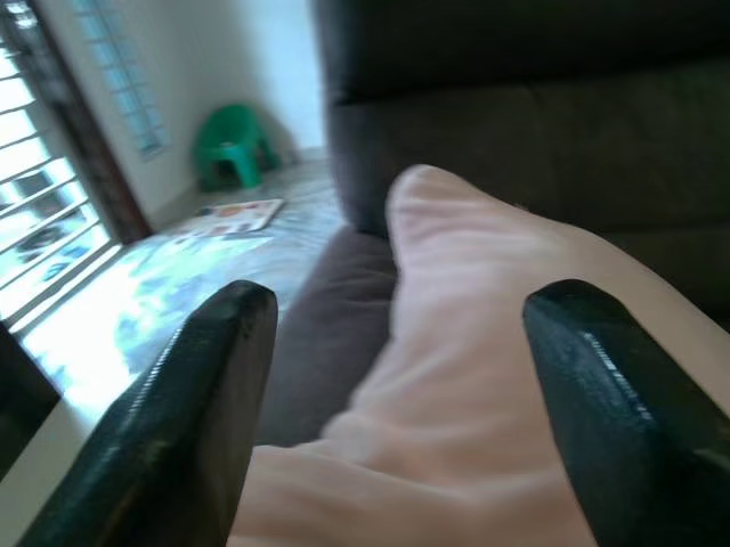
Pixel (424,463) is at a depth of 167 mm.
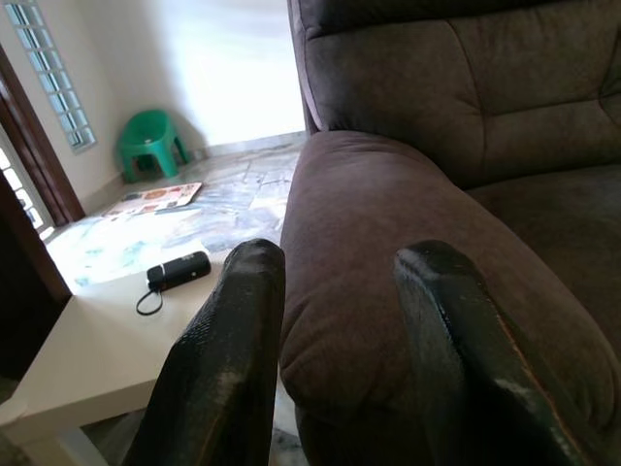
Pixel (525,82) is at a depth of 735 mm.
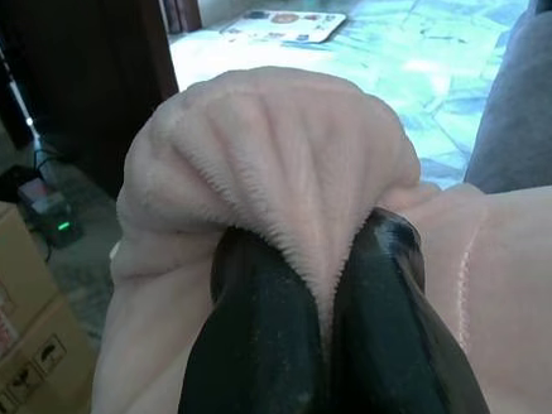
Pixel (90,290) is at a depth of 1158 mm.
